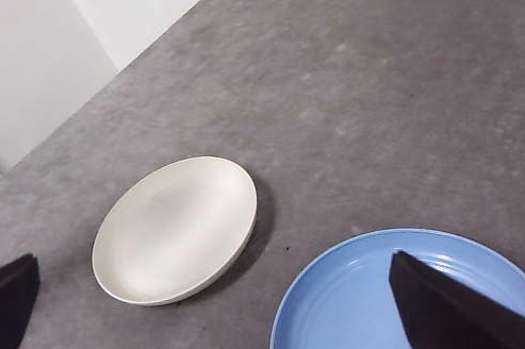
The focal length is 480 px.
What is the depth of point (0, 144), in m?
1.335
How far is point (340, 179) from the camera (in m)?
0.512
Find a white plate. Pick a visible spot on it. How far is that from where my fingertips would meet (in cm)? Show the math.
Where the fingertips would meet: at (218, 267), depth ≈ 12.3 cm
White plate: at (178, 228), depth ≈ 55.3 cm
Ahead = object depth - fingertip depth = 55.3 - 12.3 = 43.0 cm
Right of the fingertips ≈ -4.2 cm
Down from the fingertips ≈ 5.8 cm
Distance = sqrt(ahead^2 + right^2 + down^2) = sqrt(43.0^2 + (-4.2)^2 + 5.8^2) = 43.6 cm
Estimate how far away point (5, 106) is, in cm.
131.6
